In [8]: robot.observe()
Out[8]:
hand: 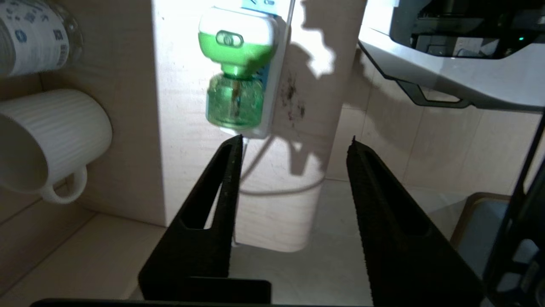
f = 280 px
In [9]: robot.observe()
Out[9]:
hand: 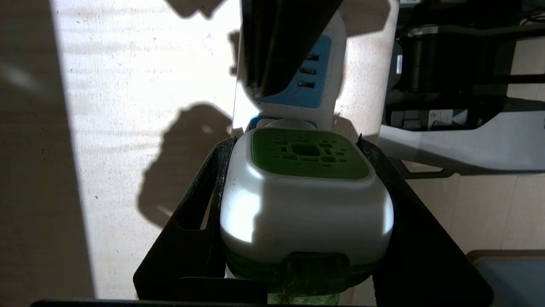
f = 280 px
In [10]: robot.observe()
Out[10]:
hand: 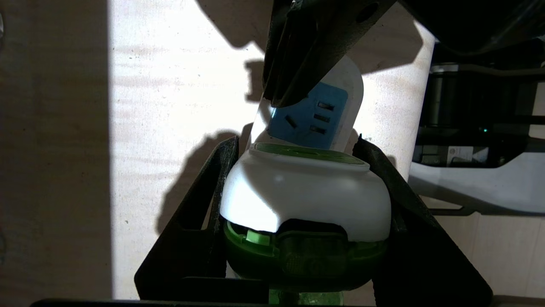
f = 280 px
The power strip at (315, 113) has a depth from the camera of 13.4 cm.
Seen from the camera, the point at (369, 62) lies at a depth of 16.8 cm.
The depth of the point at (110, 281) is 20.7 cm.
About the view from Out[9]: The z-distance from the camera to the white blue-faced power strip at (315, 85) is 12.6 cm.
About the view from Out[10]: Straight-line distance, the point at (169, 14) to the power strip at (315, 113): 11.9 cm.
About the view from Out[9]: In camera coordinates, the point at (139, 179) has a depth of 18.8 cm.
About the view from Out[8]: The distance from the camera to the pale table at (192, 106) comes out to 31.5 cm.
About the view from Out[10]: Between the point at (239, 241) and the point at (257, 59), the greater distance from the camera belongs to the point at (257, 59).
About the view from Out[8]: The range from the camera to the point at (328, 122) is 30.2 cm.
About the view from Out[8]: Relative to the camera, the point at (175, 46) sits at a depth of 28.7 cm.
